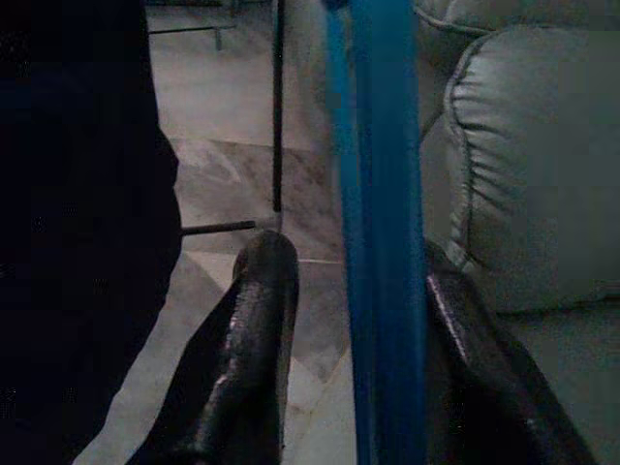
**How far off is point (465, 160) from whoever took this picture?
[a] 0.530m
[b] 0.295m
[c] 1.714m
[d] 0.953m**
b

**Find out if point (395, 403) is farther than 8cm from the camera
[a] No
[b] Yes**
a

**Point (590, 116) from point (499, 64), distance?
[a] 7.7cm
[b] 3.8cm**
a

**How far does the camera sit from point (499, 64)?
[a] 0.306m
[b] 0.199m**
a

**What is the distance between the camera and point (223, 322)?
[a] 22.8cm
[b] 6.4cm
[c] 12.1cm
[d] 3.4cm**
b

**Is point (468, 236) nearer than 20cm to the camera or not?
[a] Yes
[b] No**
b

